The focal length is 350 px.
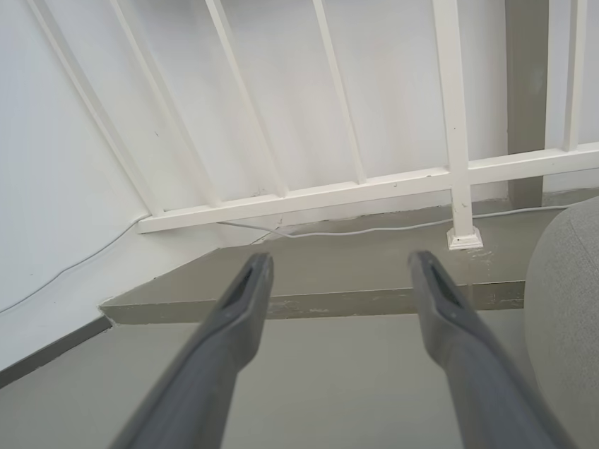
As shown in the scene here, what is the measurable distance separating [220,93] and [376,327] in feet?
2.458

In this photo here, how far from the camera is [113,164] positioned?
0.930m

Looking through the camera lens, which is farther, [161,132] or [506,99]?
[161,132]

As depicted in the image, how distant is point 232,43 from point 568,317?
0.690 metres

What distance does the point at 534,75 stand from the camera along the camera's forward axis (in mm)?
691

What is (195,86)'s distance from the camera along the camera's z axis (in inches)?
38.29

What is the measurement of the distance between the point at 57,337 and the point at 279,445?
0.776m

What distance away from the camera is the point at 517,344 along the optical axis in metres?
0.568

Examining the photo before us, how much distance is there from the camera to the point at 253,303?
9.0cm

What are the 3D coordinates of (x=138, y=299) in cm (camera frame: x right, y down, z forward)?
(-44.5, 21.1, 99.2)

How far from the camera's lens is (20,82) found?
79.8 cm

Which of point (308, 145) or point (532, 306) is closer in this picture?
point (532, 306)

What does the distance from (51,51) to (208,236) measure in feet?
1.909

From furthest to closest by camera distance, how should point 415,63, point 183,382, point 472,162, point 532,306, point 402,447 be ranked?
point 415,63, point 472,162, point 402,447, point 532,306, point 183,382

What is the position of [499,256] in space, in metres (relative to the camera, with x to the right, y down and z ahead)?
(0.408, 0.066, 0.671)

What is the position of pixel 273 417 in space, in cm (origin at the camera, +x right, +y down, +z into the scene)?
(-4.6, 34.8, 61.6)

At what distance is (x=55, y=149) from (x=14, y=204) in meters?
0.163

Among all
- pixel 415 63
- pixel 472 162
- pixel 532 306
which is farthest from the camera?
pixel 415 63

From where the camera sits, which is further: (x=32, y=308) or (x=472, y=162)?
(x=32, y=308)

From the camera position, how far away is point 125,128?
911mm

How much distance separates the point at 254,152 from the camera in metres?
1.071

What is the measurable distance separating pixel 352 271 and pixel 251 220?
0.405 m

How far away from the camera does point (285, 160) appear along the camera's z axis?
3.410 feet
